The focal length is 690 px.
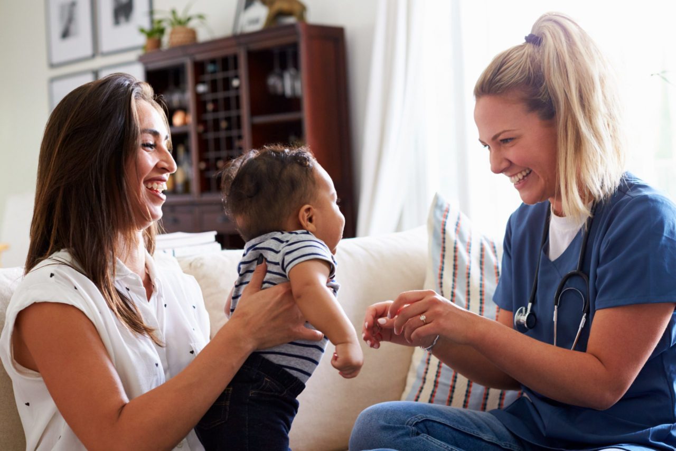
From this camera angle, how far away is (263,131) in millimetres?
4188

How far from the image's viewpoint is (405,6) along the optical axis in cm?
339

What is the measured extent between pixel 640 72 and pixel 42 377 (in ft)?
7.27

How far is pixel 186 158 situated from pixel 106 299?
3483 millimetres

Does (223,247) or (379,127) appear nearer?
(379,127)

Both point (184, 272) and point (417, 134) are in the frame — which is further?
point (417, 134)

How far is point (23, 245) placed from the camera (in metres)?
5.95

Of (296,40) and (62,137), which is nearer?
(62,137)

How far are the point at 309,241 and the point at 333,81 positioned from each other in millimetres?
2807

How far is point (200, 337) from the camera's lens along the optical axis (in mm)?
1493

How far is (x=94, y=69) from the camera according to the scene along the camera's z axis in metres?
5.54

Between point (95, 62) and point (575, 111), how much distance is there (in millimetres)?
4965

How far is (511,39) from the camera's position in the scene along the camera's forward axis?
301 centimetres

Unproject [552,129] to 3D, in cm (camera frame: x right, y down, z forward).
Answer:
(43, -19, 140)

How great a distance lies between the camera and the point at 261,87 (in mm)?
4168

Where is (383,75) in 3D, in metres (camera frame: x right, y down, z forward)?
(0.24, -0.77, 3.58)

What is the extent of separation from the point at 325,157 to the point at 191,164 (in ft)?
3.42

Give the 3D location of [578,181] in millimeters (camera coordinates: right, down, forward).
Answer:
(477, -87, 1379)

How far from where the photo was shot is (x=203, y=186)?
4.46m

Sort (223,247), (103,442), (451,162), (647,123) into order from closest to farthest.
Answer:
(103,442) < (647,123) < (451,162) < (223,247)

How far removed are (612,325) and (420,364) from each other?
79 cm

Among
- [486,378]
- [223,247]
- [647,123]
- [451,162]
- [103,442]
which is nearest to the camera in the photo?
[103,442]

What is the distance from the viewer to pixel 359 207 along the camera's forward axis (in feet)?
12.4
